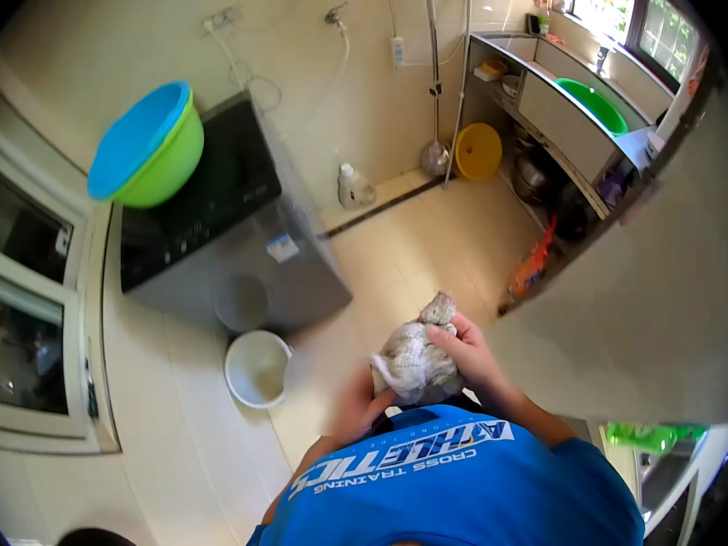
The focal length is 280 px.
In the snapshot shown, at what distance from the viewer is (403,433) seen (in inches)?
10.19

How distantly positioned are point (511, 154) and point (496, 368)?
1.629m

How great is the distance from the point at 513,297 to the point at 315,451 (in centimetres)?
118.6

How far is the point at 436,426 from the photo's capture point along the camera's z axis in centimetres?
25.2

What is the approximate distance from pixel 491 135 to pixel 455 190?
423mm

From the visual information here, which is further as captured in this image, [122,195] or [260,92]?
[260,92]

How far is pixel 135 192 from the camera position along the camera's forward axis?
1.409 ft

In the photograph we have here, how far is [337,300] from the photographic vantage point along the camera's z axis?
1.307 meters

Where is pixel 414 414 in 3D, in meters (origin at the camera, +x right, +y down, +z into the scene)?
(0.076, 0.208, 0.371)

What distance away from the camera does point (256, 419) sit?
1.103m

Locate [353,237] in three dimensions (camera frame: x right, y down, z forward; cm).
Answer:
(-5.5, -19.3, 149.9)

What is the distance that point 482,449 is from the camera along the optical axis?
0.202m

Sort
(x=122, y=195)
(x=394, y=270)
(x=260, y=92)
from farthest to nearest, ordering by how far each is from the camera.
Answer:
(x=394, y=270)
(x=260, y=92)
(x=122, y=195)

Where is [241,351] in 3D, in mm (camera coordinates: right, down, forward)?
(-536, 340, 1110)

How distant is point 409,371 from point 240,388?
102.6cm

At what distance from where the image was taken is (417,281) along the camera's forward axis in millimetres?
1397

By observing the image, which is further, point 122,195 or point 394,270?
point 394,270

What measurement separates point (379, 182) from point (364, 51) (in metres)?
0.876

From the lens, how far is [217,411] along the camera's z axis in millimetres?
861

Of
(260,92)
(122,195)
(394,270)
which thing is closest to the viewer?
(122,195)

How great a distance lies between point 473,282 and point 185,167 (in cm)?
138.0

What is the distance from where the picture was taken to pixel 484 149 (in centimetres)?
149.4
